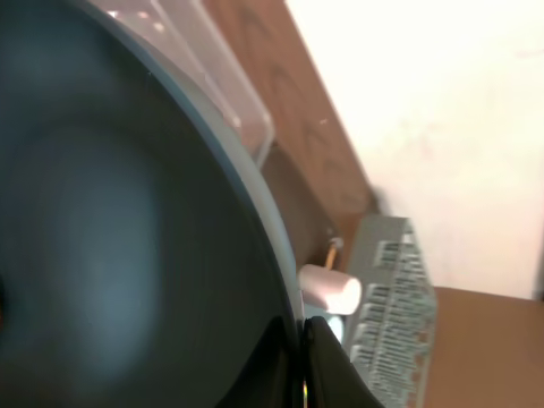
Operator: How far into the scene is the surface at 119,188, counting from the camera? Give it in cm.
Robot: 13.8 cm
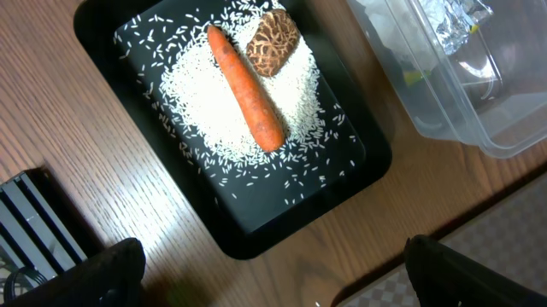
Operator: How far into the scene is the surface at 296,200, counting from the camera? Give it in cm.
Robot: 29.8 cm
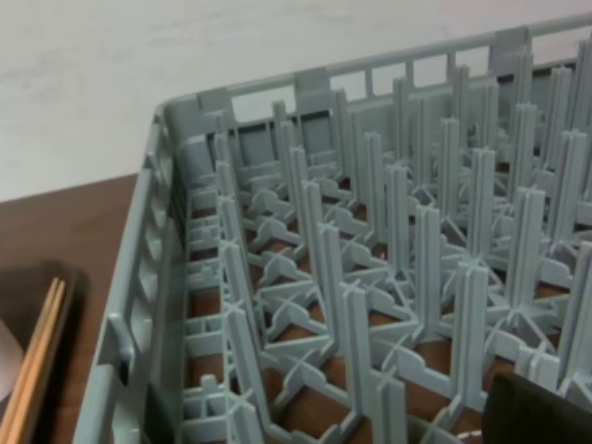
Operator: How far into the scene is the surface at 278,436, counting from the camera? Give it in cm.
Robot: 27.6 cm
